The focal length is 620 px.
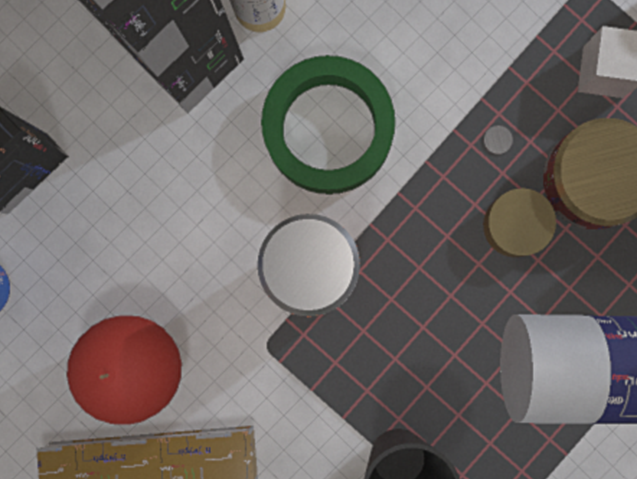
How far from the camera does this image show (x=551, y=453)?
0.494 metres

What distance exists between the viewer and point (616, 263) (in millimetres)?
508

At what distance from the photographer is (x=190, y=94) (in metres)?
0.513

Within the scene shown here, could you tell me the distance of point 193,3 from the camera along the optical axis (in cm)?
41.6

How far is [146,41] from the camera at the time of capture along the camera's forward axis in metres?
0.407

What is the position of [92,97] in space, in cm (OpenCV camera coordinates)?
(-18.8, -11.7, 54.1)

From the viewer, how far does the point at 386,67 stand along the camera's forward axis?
534mm

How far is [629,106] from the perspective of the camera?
52.1 centimetres

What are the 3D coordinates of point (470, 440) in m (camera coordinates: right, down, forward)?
(0.127, 0.167, 0.497)

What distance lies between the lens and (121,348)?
1.460 ft

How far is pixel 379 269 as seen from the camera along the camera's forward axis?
515 millimetres
